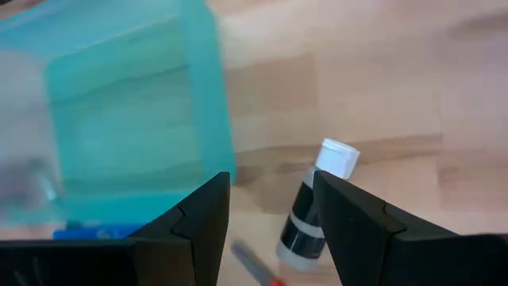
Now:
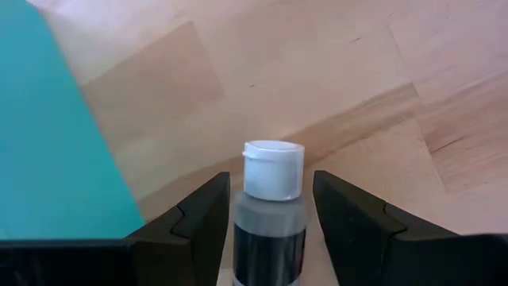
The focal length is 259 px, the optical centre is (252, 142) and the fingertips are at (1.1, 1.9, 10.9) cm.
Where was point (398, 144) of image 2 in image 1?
[419, 170]
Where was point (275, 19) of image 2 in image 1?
[366, 67]
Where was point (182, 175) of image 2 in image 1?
[272, 146]
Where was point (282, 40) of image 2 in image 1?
[366, 82]
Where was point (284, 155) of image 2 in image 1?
[348, 152]
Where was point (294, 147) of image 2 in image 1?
[353, 150]
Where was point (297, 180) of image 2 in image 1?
[349, 170]
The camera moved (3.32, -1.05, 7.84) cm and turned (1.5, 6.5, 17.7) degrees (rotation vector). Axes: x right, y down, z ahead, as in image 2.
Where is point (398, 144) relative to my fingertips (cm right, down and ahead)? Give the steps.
Same point in image 1: (419, 170)
Lens distortion: small, but there's too little parallax to triangulate reliably
Depth by eye ≈ 12.3 cm
Right of the camera = (x − centre x) × depth ÷ focal length = (398 − 252) × 12.3 ÷ 259 = 6.9 cm
Down from the camera = (y − centre y) × depth ÷ focal length = (144 − 142) × 12.3 ÷ 259 = 0.1 cm
From the fingertips = (right, down, depth) − fingertips = (6.9, 0.1, 12.3) − (1.1, 1.9, 10.9) = (5.8, -1.8, 1.4) cm
Between the fingers? no
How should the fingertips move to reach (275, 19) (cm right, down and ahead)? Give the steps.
Same point in image 1: (366, 67)
Lens distortion: small
Corrected for the turn = (366, 67) rotated by (-1.5, -6.5, -17.7) degrees = (307, 52)
Parallax in y = 52 − 19 = 33 px
Pixels from centre = 52 − 142 = -90 px
Depth = (focal length × move down − pixels from centre × move ahead) ÷ parallax = (259 × (-1.05) − (-90) × 7.84) ÷ 33 = (-271.95 − (-705.6)) ÷ 33 = 433.65 ÷ 33 = 13.1 cm
Right of the camera = (x − centre x) × depth ÷ focal length = (275 − 252) × 13.1 ÷ 259 = 1.2 cm
Down from the camera = (y − centre y) × depth ÷ focal length = (19 − 142) × 13.1 ÷ 259 = -6.2 cm
From the fingertips = (right, down, depth) − fingertips = (1.2, -6.2, 13.1) − (1.1, 1.9, 10.9) = (0.1, -8.1, 2.2) cm
Between the fingers? no
